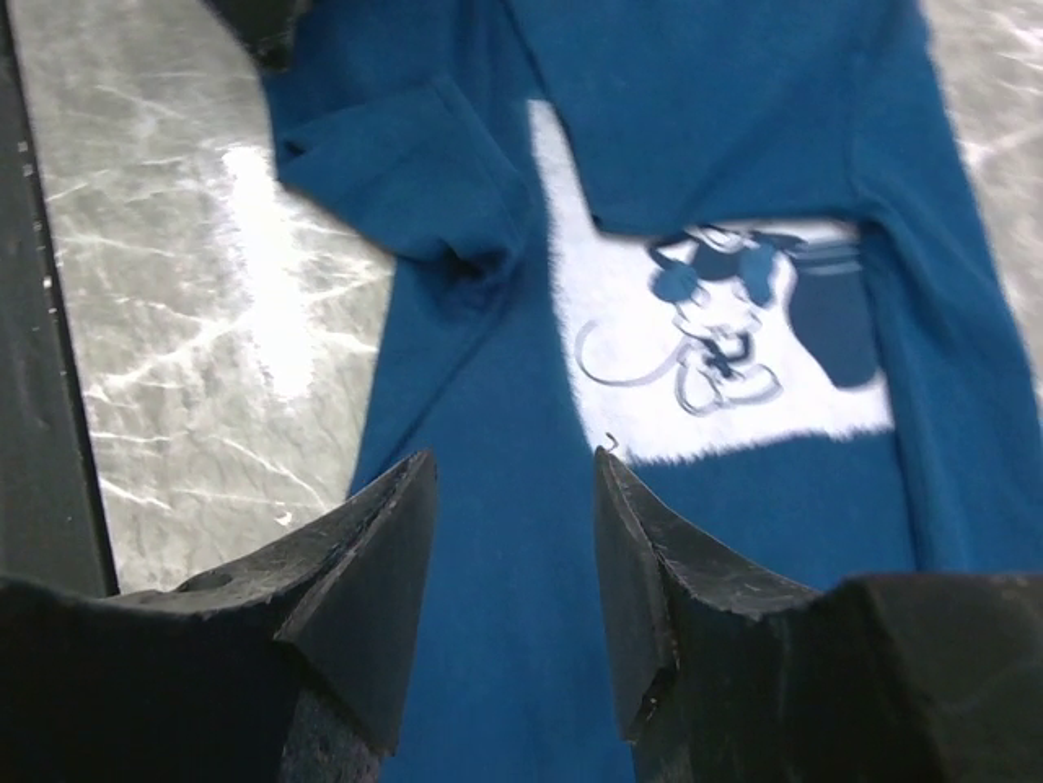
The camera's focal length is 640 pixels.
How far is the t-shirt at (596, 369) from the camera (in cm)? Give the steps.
Real span ≈ 31.5 cm
Edges: (369, 409), (1003, 299)
Apparent span = √((1003 − 369)² + (409 − 299)²) = 643 px
Depth = focal length × real span / apparent span = 640 × 31.5 / 643 = 31.4 cm
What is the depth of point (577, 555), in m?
0.290
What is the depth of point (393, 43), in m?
0.302
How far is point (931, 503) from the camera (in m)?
0.302
